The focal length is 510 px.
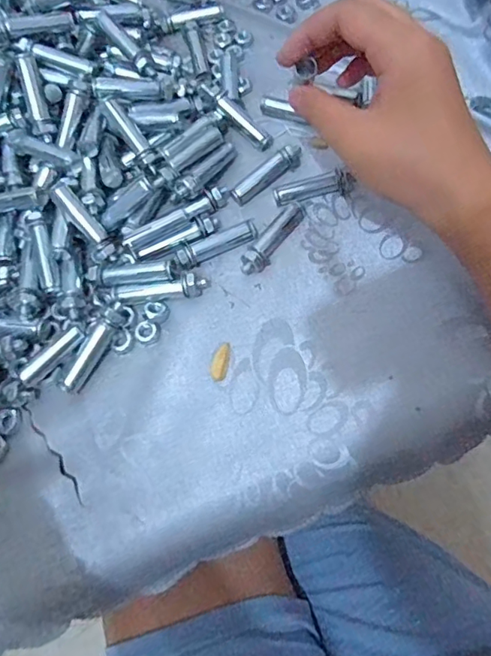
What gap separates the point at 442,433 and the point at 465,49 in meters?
0.277

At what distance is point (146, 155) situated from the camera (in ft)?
1.033

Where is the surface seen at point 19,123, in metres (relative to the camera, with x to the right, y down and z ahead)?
(-0.142, -0.129, 0.322)

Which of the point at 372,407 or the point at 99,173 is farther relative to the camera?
the point at 99,173

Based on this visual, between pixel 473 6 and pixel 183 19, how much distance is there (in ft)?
0.727

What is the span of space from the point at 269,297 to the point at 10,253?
161 mm

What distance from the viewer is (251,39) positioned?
1.209 feet

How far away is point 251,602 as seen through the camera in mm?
406

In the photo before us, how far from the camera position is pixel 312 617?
443 millimetres

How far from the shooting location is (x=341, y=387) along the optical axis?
0.282 m

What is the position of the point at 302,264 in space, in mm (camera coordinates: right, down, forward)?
(35, -39, 308)

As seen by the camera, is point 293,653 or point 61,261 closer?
point 61,261

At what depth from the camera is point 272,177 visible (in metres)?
0.328

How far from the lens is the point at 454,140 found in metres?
0.220

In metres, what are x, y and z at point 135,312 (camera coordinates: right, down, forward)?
(-0.063, -0.010, 0.303)

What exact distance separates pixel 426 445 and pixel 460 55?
27.9 centimetres

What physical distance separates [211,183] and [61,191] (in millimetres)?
91

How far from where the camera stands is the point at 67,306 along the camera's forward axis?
297mm

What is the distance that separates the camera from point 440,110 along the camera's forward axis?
0.712ft

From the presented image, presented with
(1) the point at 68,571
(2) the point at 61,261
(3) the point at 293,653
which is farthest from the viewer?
(3) the point at 293,653

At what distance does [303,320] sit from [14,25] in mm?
263

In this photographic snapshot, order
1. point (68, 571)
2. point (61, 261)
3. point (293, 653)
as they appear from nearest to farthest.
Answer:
point (68, 571)
point (61, 261)
point (293, 653)

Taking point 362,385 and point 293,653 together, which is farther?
point 293,653
